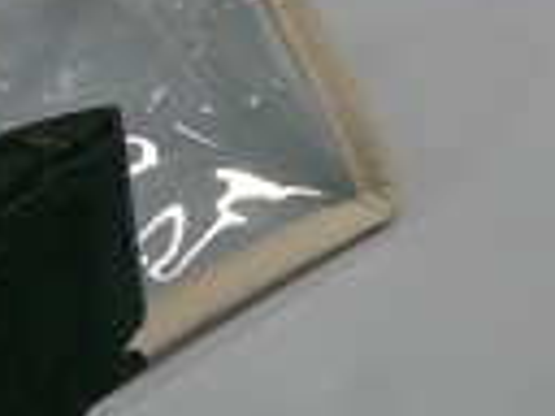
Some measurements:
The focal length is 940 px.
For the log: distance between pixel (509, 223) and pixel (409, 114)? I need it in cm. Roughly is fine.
5 cm
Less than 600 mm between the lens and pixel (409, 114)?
yes
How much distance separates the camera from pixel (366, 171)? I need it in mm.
228 mm
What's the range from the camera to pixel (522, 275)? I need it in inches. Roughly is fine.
8 in
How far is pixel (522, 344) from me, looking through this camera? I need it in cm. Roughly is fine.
19 cm
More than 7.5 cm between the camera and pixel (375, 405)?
yes
